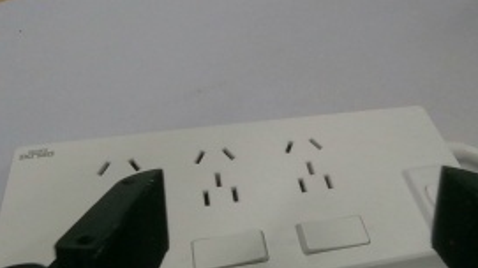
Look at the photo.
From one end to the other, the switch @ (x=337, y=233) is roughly 29mm.
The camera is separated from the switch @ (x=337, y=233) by 161mm.
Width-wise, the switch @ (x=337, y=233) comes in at 14mm.
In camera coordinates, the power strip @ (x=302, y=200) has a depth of 171mm.
